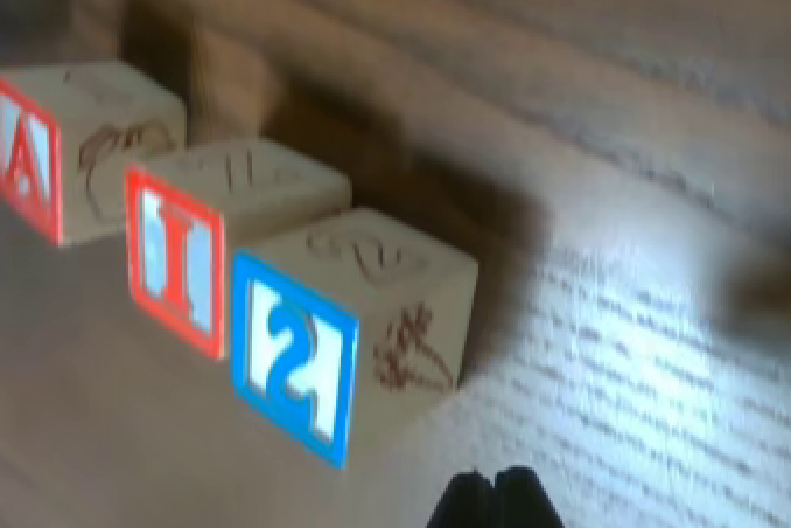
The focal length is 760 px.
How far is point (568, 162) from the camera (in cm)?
11.5
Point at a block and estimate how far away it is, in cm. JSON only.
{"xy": [218, 195], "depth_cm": 13.0}
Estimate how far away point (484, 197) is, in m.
0.126
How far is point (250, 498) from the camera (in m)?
0.198
